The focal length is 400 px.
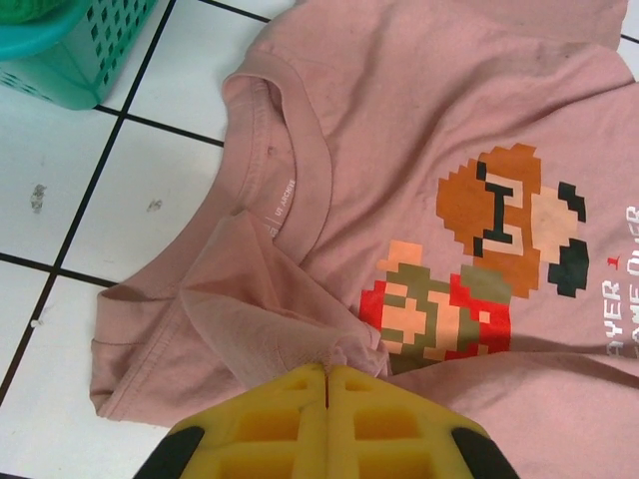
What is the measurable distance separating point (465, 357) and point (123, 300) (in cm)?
19.9

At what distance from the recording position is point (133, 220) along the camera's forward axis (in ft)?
0.744

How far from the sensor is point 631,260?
27.3 centimetres

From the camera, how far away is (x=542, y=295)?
10.08 inches

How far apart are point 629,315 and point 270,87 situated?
0.282 meters

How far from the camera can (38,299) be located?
209 mm

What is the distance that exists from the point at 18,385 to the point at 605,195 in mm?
384

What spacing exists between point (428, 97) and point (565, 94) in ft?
0.322

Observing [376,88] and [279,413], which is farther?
[376,88]

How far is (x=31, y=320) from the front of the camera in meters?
0.206

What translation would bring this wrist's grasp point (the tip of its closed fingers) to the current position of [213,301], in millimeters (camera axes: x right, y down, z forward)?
(-48, -7, 82)

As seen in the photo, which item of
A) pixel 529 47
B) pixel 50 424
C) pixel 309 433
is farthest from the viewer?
pixel 529 47

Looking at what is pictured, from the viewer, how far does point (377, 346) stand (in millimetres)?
229

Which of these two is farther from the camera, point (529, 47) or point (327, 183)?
point (529, 47)

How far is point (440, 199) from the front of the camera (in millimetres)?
259

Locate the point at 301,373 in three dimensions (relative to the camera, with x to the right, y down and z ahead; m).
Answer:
(-0.004, 0.028, 0.085)

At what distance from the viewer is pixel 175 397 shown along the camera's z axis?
20.4 cm

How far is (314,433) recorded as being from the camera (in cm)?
6.3

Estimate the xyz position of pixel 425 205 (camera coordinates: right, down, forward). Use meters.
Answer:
(0.070, -0.024, 0.256)

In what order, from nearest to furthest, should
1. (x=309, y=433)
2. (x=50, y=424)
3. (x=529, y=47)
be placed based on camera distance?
(x=309, y=433) → (x=50, y=424) → (x=529, y=47)

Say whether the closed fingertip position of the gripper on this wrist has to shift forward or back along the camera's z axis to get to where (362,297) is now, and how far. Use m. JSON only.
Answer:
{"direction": "forward", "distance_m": 0.142}

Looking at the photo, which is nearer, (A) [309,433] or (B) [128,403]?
(A) [309,433]

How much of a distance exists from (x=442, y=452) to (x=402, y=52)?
285mm

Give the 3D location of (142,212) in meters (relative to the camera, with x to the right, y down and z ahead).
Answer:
(-0.102, -0.017, 0.229)

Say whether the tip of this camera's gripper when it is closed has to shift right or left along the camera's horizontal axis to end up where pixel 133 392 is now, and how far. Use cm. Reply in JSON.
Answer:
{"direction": "left", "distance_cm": 9.4}

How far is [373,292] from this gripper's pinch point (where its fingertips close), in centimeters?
14.8

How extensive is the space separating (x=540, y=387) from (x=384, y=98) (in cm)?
20.3
